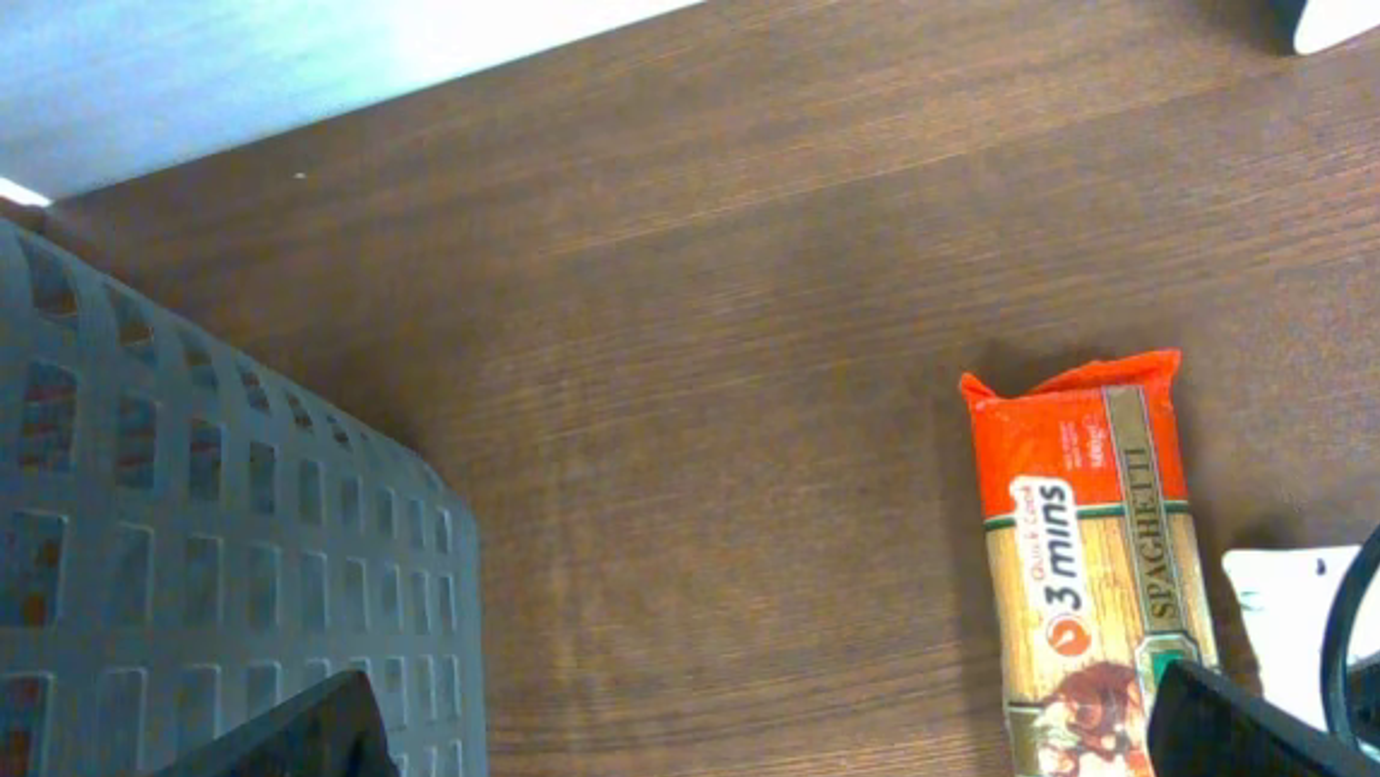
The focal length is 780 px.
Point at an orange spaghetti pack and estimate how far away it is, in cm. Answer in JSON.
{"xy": [1083, 479], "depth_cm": 32.4}
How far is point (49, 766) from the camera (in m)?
0.166
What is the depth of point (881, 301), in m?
0.401
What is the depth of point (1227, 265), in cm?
37.1
